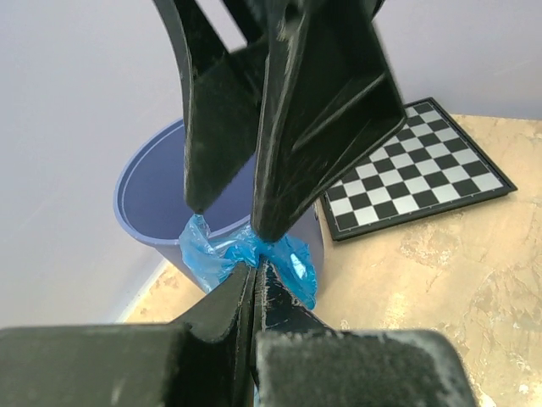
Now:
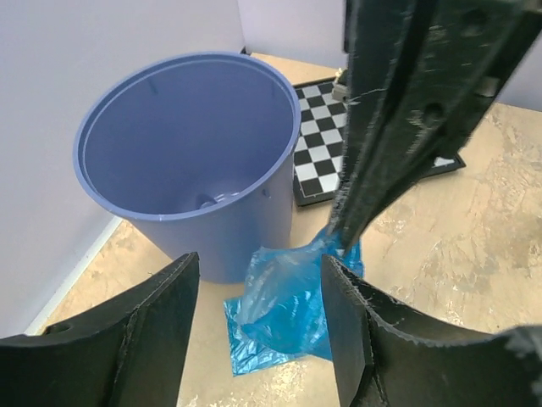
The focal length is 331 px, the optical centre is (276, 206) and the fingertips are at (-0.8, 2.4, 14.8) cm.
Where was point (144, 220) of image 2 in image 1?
[163, 245]
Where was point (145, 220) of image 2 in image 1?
[163, 244]
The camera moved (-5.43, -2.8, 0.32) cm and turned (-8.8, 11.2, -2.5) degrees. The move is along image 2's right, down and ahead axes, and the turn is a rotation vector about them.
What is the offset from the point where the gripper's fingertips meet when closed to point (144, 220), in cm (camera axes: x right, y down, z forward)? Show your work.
Match in image 1: (163, 245)
Lens distortion: small
With the camera's turn undone = (163, 245) rotated by (8.8, -11.2, 2.5) degrees = (85, 188)
Shift in x = 85 − 144 = -59 px
Pixels from centre = 85 − 276 = -191 px
Depth = (focal length × move right − pixels from centre × move ahead) ÷ shift = (331 × (-5.43) − (-191) × 0.32) ÷ (-59) = (-1797.33 − (-61.12)) ÷ (-59) = -1736.21 ÷ (-59) = 29.4 cm
Right of the camera = (x − centre x) × depth ÷ focal length = (144 − 276) × 29.4 ÷ 331 = -11.7 cm
Down from the camera = (y − centre y) × depth ÷ focal length = (220 − 206) × 29.4 ÷ 331 = 1.2 cm
Offset = (right, down, depth) − fingertips = (-11.7, 1.2, 29.4) − (-0.8, 2.4, 14.8) = (-10.9, -1.2, 14.6) cm
Would closing now pinch that exact spot? no
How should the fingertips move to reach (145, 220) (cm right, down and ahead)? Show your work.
Match in image 1: (163, 244)
Lens distortion: small
With the camera's turn undone = (163, 244) rotated by (8.8, -11.2, 2.5) degrees = (85, 187)
Shift in x = 85 − 145 = -60 px
Pixels from centre = 85 − 276 = -191 px
Depth = (focal length × move right − pixels from centre × move ahead) ÷ shift = (331 × (-5.43) − (-191) × 0.32) ÷ (-60) = (-1797.33 − (-61.12)) ÷ (-60) = -1736.21 ÷ (-60) = 28.9 cm
Right of the camera = (x − centre x) × depth ÷ focal length = (145 − 276) × 28.9 ÷ 331 = -11.4 cm
Down from the camera = (y − centre y) × depth ÷ focal length = (220 − 206) × 28.9 ÷ 331 = 1.2 cm
Offset = (right, down, depth) − fingertips = (-11.4, 1.2, 28.9) − (-0.8, 2.4, 14.8) = (-10.6, -1.2, 14.1) cm
Would closing now pinch that exact spot? no
